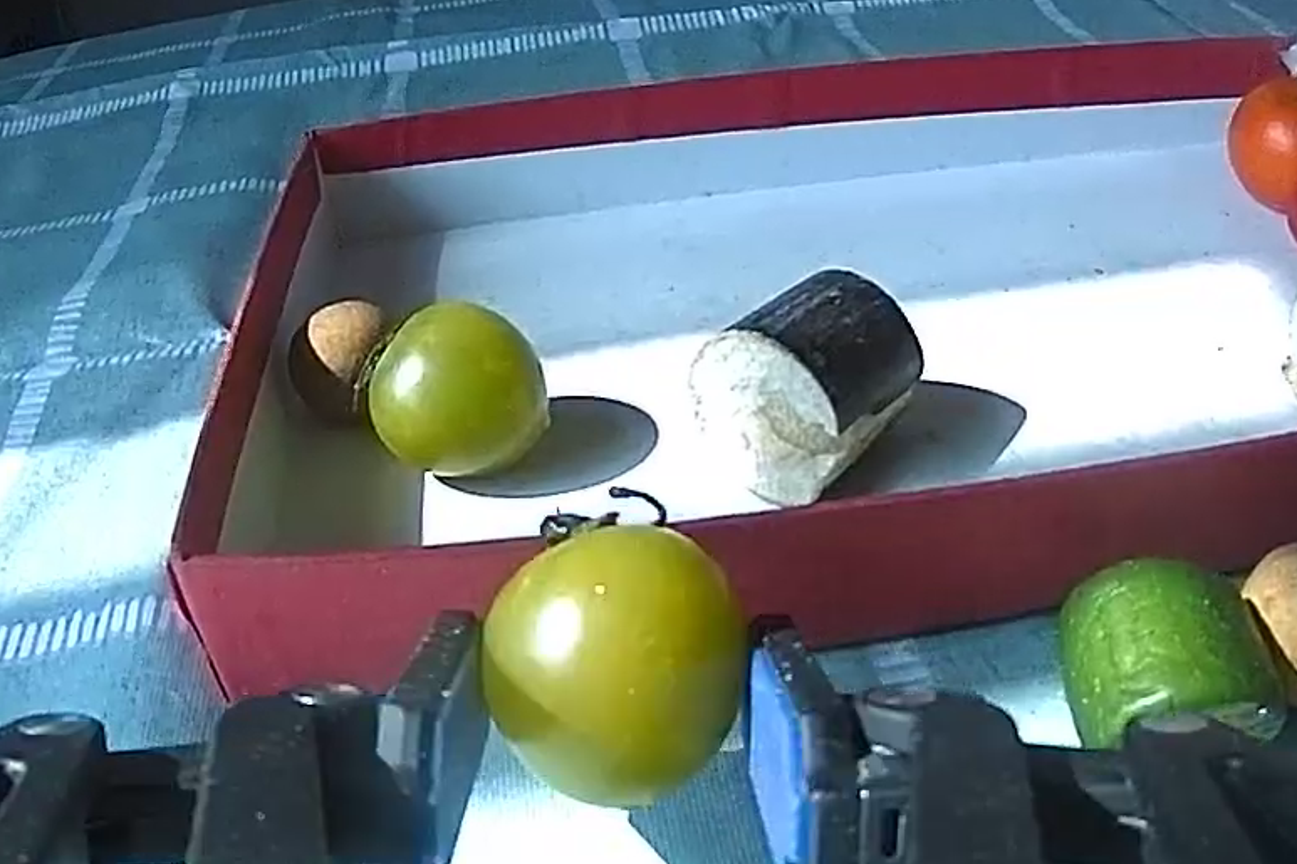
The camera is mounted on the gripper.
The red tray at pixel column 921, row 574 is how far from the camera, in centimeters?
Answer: About 19.2 centimeters from the camera.
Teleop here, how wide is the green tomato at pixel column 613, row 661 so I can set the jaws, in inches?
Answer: 1.2 inches wide.
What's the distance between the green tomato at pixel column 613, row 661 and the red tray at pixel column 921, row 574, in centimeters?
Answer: Approximately 7.5 centimeters.
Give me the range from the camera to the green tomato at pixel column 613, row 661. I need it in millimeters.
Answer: Depth: 134 millimeters.
